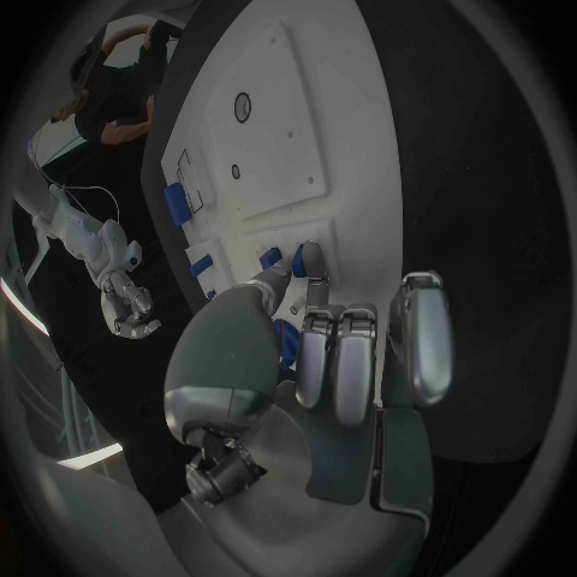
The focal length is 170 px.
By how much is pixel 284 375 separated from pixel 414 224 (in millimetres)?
285

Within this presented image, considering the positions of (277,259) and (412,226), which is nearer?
(412,226)

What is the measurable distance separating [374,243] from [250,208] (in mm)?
114

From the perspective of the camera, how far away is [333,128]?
3.27 inches

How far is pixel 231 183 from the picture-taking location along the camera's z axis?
14.7 cm

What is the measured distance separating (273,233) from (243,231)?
56 millimetres

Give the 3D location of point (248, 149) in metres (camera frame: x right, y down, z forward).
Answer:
(-0.036, -0.096, 0.118)

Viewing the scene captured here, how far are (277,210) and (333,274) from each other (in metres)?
0.068

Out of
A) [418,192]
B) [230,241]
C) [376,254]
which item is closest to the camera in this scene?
[418,192]

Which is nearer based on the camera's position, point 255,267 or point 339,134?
point 339,134

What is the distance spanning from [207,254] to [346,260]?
214 millimetres

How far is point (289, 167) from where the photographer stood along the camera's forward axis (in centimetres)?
10.7

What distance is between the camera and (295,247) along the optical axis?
0.455 ft

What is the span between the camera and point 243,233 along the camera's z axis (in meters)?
0.185

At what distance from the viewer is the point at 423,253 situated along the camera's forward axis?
84mm

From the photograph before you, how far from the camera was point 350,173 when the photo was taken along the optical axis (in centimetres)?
9.2

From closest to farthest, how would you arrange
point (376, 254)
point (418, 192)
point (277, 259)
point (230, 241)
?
point (418, 192)
point (376, 254)
point (277, 259)
point (230, 241)

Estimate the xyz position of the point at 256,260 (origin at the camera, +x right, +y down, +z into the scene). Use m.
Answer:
(-0.038, -0.026, 0.180)

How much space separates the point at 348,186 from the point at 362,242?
0.109ft

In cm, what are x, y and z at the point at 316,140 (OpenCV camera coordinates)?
(1.7, -7.8, 8.9)

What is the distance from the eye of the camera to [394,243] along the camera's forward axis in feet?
0.311

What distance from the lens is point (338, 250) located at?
0.125 m
